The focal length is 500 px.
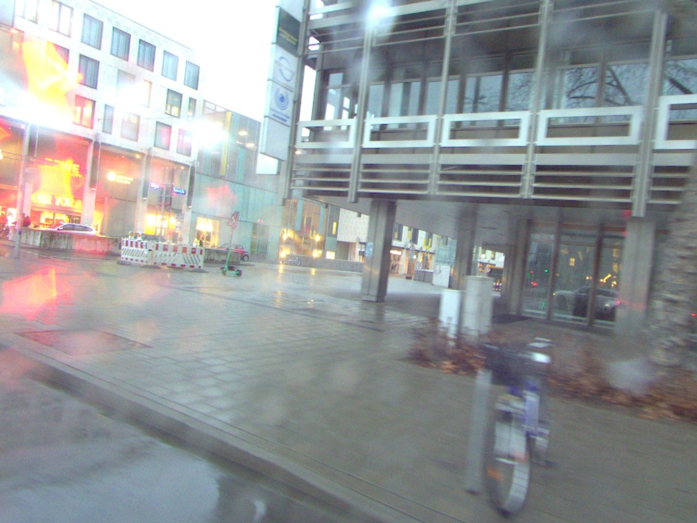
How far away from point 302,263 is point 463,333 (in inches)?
2183

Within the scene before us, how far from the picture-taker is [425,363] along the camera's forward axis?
728cm

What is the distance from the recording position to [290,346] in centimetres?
758

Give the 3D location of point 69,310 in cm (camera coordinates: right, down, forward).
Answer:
(-464, 80, 884)

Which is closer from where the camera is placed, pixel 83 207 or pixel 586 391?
pixel 586 391

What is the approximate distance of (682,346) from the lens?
6486mm

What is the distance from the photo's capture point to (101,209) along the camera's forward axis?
55.0m

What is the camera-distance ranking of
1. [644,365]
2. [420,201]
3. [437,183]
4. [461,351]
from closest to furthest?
1. [644,365]
2. [461,351]
3. [437,183]
4. [420,201]

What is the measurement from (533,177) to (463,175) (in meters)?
1.79

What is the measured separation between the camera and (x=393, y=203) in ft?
52.2

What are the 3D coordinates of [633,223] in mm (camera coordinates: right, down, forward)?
(6960, -901, 11615)

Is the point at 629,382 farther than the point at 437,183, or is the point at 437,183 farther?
the point at 437,183

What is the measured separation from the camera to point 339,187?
16.1 m

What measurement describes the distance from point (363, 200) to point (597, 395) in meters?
11.0

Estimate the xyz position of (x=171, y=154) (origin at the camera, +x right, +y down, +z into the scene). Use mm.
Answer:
(-18482, -10767, 55037)

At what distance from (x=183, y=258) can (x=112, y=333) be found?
1554cm

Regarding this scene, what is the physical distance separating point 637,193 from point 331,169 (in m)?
8.31

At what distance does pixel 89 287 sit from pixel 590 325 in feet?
44.8

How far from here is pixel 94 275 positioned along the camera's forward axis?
1566 cm

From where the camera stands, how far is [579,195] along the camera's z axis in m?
12.0

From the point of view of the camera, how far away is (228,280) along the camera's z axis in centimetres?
1913

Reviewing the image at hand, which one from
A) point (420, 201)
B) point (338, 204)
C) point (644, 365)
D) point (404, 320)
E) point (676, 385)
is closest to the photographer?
point (676, 385)
